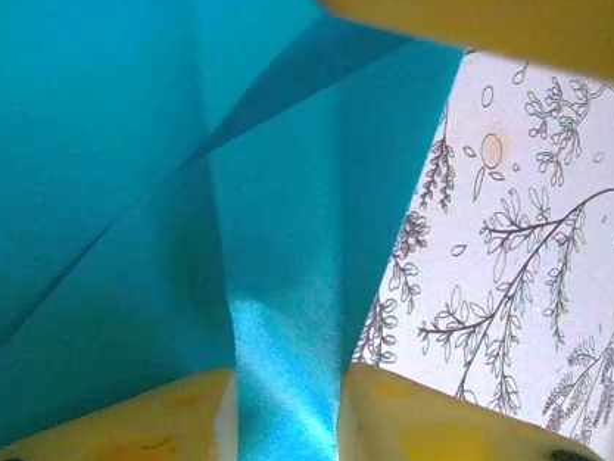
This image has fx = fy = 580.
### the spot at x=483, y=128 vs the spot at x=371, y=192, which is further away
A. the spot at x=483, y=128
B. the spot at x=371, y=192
A.

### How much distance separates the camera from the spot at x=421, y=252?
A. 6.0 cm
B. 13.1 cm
B.

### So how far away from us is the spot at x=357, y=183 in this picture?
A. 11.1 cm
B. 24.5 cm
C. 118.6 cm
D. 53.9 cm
A.

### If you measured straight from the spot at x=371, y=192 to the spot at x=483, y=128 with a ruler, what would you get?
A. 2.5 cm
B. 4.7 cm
B.

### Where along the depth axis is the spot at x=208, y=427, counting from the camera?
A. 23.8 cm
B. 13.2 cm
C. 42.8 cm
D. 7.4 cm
D.

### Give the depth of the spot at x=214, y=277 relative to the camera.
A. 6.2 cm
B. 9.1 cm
B.

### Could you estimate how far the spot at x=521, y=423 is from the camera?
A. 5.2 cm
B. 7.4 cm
B.

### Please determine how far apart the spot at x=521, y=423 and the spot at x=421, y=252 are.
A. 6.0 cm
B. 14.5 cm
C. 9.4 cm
A.

